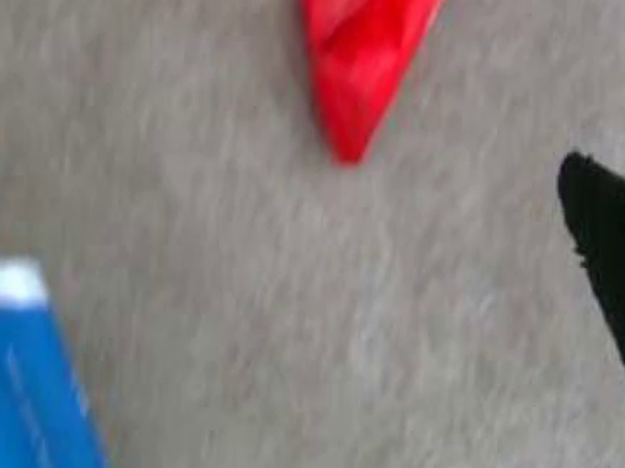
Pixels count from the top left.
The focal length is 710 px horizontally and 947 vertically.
Question: How far into the scene is point <322, 309>, counting from the camera?
A: 77.6 centimeters
B: 36.1 centimeters
Answer: B: 36.1 centimeters

Question: Distance of point <312, 420> from the lens?
A: 16.9 centimeters
B: 149.8 centimeters
C: 72.4 centimeters
D: 35.0 centimeters
Answer: D: 35.0 centimeters

Question: How far off is point <116, 64> from whoever took this picture?
A: 32.3 centimeters
B: 57.0 centimeters
Answer: A: 32.3 centimeters

Question: Depth to point <174, 407>, please.
A: 31.5 centimeters
B: 21.3 centimeters
Answer: A: 31.5 centimeters

